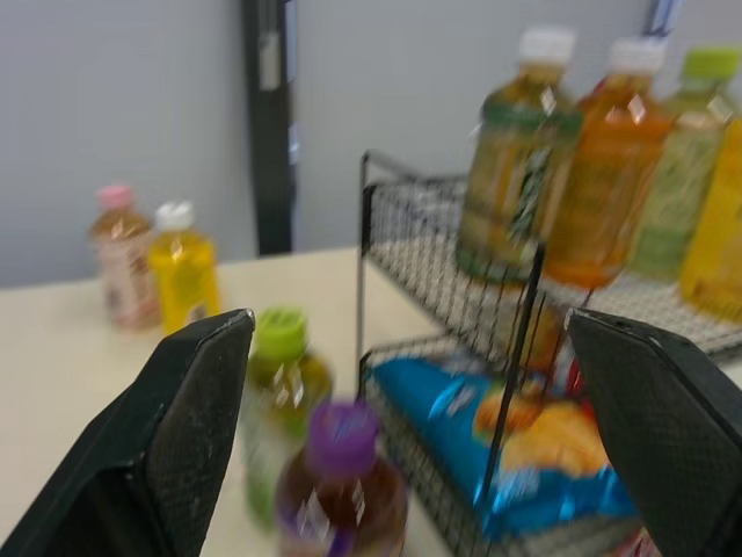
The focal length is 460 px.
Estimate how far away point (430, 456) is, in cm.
31.1
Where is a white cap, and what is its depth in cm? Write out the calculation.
Pixel: (545, 45)
Opposite edges: (521, 42), (573, 47)
Size in the image = sqrt((573 - 521)**2 + (47 - 42)**2) = 52 px
Physical size ~ 2.8 cm
Distance from the camera = focal length * physical size / size in the image = 460 * 2.8 / 52 = 24.8 cm
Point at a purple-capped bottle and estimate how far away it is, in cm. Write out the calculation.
Pixel: (341, 498)
Opposite edges: (279, 479), (402, 479)
Size in the image = 402 - 279 = 123 px
Physical size ~ 5.6 cm
Distance from the camera = focal length * physical size / size in the image = 460 * 5.6 / 123 = 20.9 cm
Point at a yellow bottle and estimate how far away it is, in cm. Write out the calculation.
Pixel: (181, 254)
Opposite edges: (154, 271), (214, 258)
Size in the image = sqrt((214 - 154)**2 + (271 - 258)**2) = 61 px
Physical size ~ 5.4 cm
Distance from the camera = focal length * physical size / size in the image = 460 * 5.4 / 61 = 40.7 cm
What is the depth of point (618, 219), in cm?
28.8
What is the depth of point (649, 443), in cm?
7.4
